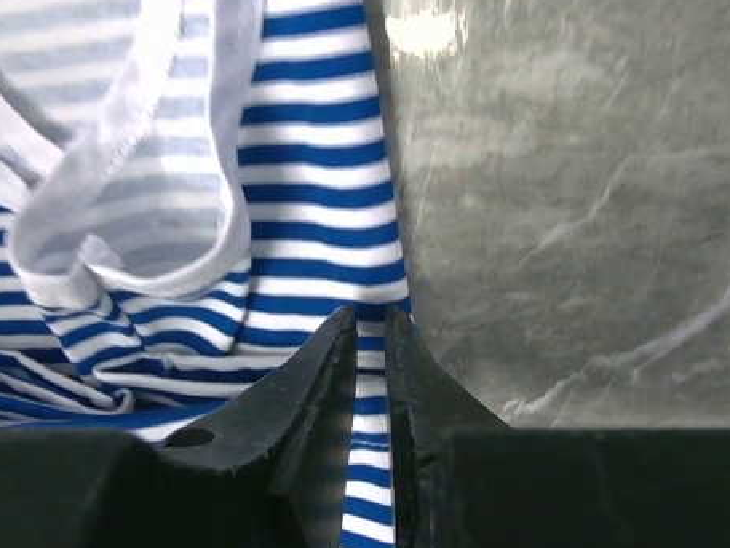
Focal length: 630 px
> What's the z-distance of the point at (582, 186) from the camera?
0.135 meters.
> Okay, how far behind the point at (368, 109) does the point at (115, 222) sit?
0.029 meters.
> Q: distance between the point at (582, 186) and the point at (280, 494)?
0.093 meters.
